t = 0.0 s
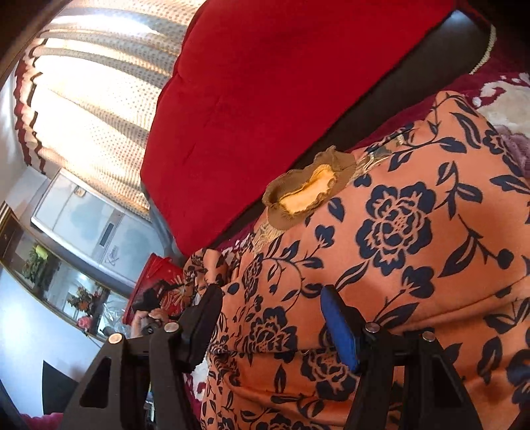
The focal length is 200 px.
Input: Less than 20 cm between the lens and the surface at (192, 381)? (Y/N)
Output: N
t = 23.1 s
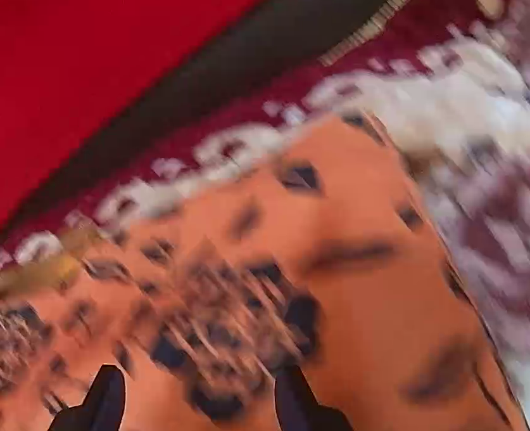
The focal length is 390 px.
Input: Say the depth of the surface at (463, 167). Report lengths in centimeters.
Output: 19.3 cm
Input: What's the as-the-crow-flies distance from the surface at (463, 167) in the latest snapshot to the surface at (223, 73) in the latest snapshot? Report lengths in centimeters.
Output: 23.8 cm
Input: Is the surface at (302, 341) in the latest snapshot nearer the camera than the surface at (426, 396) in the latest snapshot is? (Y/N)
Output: N
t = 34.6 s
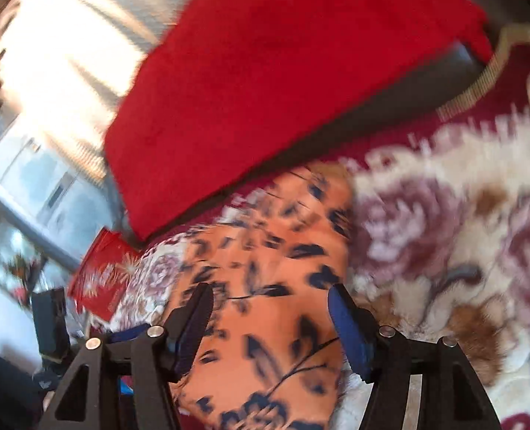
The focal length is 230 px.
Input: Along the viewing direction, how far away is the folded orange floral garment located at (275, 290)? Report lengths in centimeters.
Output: 17.0 cm
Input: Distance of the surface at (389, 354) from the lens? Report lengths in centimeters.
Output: 6.1 cm
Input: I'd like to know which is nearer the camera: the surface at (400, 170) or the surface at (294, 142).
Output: the surface at (400, 170)
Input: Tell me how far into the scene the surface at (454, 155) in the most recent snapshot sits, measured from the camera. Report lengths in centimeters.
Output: 18.8 cm
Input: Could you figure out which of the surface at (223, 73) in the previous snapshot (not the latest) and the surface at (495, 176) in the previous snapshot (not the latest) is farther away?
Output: the surface at (223, 73) in the previous snapshot (not the latest)
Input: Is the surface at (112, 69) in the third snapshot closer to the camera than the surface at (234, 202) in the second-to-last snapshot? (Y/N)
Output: N
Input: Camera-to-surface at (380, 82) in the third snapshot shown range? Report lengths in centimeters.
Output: 27.7 cm
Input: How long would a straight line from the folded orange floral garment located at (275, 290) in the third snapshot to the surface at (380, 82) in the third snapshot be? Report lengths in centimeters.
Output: 33.3 cm
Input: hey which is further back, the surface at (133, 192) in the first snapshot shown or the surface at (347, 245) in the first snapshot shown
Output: the surface at (133, 192) in the first snapshot shown
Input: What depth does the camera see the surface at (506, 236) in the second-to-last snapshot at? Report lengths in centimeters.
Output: 15.7 cm
